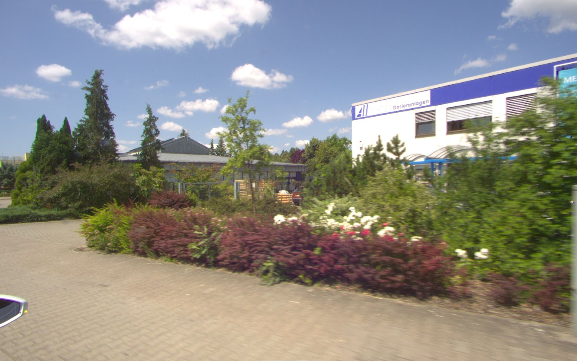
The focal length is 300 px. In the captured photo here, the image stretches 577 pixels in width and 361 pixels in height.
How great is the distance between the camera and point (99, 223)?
22.7 feet

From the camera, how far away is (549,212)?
3802 mm

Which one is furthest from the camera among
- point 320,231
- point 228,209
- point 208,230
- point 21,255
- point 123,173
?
point 123,173

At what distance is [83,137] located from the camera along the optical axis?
17.8 meters

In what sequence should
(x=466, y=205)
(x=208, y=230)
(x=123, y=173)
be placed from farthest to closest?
(x=123, y=173), (x=466, y=205), (x=208, y=230)

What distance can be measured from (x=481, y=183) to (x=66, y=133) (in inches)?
827

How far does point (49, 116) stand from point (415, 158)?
2090cm

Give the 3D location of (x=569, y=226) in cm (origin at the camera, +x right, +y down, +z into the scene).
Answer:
(351, 49, 369)

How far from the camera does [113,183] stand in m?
15.4

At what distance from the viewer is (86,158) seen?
60.2 feet

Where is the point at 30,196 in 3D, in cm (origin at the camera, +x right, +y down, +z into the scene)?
(-1286, 52, 1469)

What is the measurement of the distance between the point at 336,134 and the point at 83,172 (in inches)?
1553

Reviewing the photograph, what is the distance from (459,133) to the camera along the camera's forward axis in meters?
14.4

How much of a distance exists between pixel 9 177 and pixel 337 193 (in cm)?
4700

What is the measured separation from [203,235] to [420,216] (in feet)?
14.8

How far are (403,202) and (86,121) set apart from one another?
19973 millimetres

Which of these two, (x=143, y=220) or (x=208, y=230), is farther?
(x=143, y=220)

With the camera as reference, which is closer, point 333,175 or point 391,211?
point 391,211

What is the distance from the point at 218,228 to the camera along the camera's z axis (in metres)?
5.82

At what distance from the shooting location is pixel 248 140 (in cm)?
811

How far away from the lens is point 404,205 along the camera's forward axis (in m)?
5.34

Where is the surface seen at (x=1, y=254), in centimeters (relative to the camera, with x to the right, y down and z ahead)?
(-645, 147, 662)

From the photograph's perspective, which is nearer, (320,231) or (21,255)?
(320,231)
